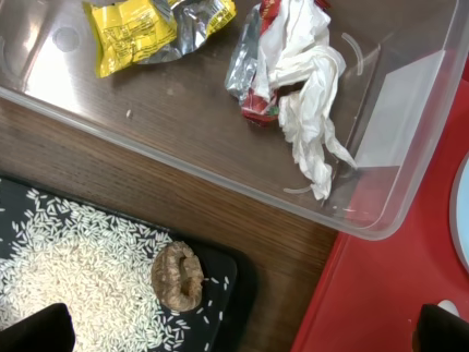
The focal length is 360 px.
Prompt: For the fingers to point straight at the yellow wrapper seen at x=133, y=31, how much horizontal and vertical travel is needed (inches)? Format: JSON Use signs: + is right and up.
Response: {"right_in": -3.2, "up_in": 2.7}

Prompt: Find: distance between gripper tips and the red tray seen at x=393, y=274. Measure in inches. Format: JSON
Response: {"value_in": 9.9}

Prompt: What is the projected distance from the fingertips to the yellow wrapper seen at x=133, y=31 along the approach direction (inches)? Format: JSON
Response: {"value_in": 8.1}

